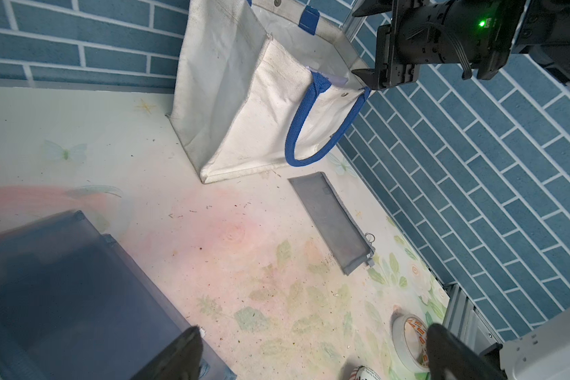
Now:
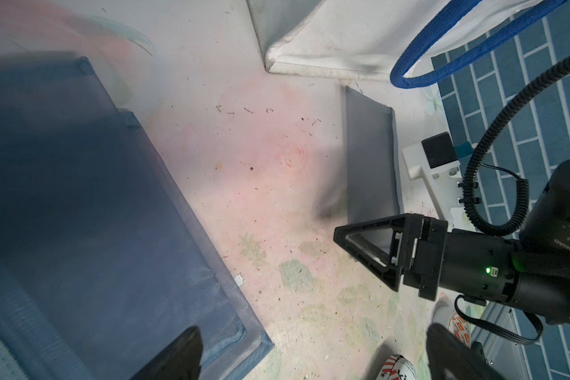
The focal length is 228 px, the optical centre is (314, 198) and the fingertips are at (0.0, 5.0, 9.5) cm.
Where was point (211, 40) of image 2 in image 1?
[161, 177]
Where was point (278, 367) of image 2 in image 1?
out of view
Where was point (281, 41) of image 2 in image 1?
[208, 164]
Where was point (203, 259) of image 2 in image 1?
[170, 320]
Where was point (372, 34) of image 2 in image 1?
[264, 144]
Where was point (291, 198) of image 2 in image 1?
[236, 261]
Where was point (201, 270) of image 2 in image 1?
[170, 330]
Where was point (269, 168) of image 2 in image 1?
[214, 245]
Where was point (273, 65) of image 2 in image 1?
[206, 178]
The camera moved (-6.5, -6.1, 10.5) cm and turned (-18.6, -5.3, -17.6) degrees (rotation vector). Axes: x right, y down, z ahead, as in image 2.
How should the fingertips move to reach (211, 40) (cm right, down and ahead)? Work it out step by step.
In image 1: (161, 177)
Lens distortion: small, but non-square pixels can throw off triangulation
Depth ≈ 23.0 cm
Right of the camera ≈ -10.4 cm
Down from the camera ≈ -14.9 cm
Offset = (right, down, depth) - fingertips = (-10.4, -14.9, 23.0) - (0.0, 5.0, 9.5) = (-10.4, -19.9, 13.5) cm
Is that point where the fingertips would close? no
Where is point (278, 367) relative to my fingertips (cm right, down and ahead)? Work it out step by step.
In image 1: out of view, so can't triangulate
Depth ≈ 23.0 cm
Right of the camera ≈ -3.6 cm
Down from the camera ≈ 15.9 cm
Offset = (right, down, depth) - fingertips = (-3.6, 15.9, 23.0) - (0.0, 5.0, 9.5) = (-3.6, 10.9, 13.5) cm
Is that point where the fingertips would close? no
